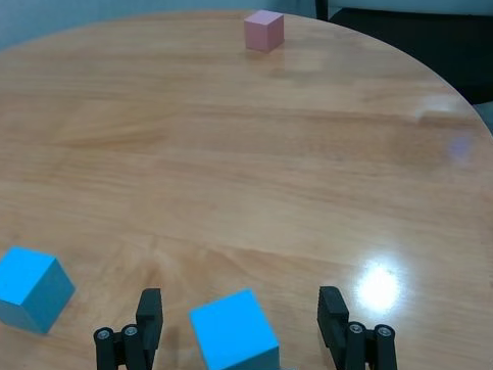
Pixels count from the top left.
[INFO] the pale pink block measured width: 1.6 inches
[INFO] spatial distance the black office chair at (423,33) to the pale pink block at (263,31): 36.5 inches
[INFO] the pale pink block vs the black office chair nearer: the pale pink block
